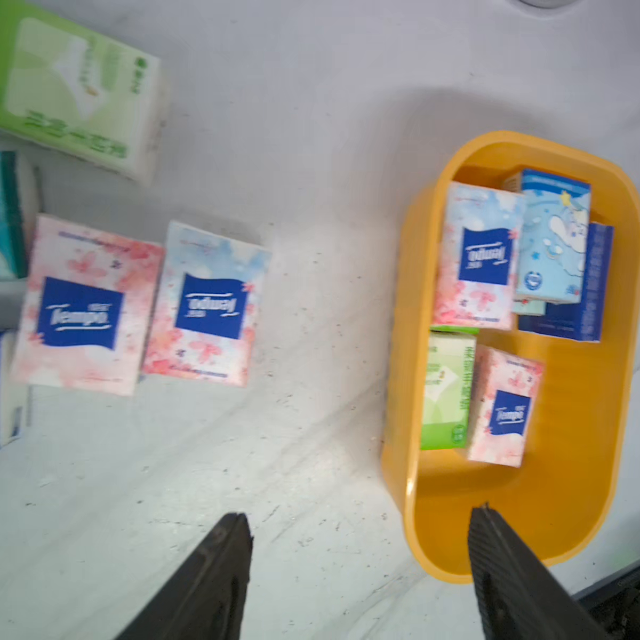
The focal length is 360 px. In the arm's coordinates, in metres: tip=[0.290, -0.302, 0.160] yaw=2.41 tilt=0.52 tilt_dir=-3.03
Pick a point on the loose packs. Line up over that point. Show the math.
Loose packs: pixel (81, 304)
Where the gripper would land: (266, 385)
Gap right in the image ≈ -0.086 m
Gap up in the image ≈ 0.051 m
Image right, in the arm's axes = (cos(yaw), sin(yaw)) = (cos(2.41), sin(2.41)) = (-0.744, 0.668)
Image up, in the arm's axes = (-sin(yaw), cos(yaw)) = (-0.668, -0.744)
Move = gap right * image right + gap up * image up = -0.086 * (-0.744, 0.668) + 0.051 * (-0.668, -0.744) = (0.030, -0.095) m
Target = tip + move = (0.290, -0.302) + (0.030, -0.095) = (0.320, -0.397) m
Length of the move = sqrt(0.030^2 + (-0.095)^2) = 0.100 m
Lined up to begin with (within 0.02 m)? 0.100 >= 0.02, so no
